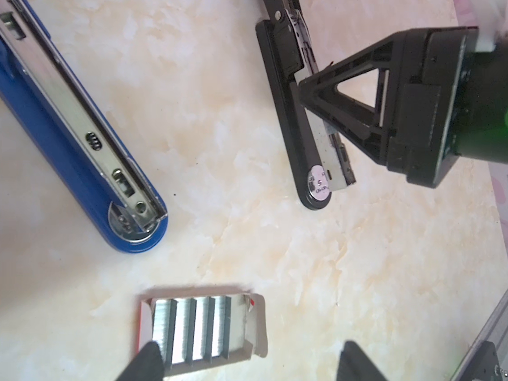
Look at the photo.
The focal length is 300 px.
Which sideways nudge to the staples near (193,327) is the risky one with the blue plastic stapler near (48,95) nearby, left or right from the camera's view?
left

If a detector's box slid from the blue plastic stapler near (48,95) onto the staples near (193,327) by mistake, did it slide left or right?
right

